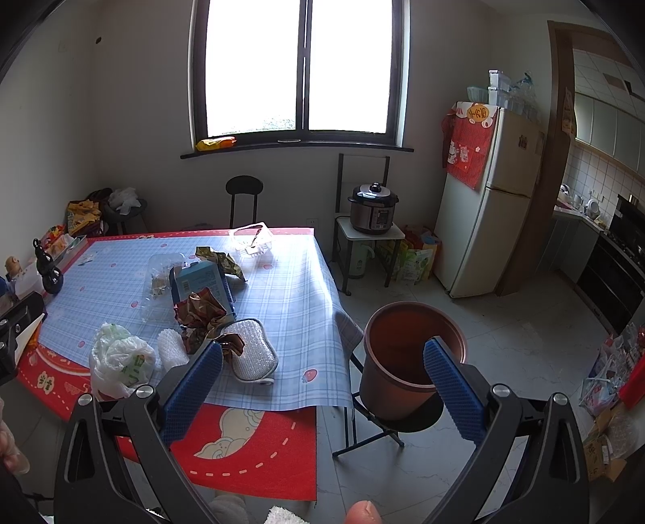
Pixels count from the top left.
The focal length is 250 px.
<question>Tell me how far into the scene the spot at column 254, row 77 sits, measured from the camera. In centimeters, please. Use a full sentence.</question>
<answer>The spot at column 254, row 77 lies at roughly 124.0 cm from the camera.</answer>
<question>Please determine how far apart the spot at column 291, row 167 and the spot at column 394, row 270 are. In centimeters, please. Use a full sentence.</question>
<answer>Between the spot at column 291, row 167 and the spot at column 394, row 270, the distance is 104.4 cm.</answer>
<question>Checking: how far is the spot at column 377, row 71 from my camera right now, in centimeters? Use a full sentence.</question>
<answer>Along the camera's viewing axis, the spot at column 377, row 71 is 134.6 cm out.</answer>
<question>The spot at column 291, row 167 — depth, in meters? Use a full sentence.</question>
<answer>From where the picture was taken, the spot at column 291, row 167 is about 1.540 m away.</answer>
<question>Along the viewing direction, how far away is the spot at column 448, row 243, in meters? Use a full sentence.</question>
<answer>The distance between the lens and the spot at column 448, row 243 is 1.659 m.</answer>
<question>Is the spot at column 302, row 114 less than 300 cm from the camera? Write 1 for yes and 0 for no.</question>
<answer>1</answer>
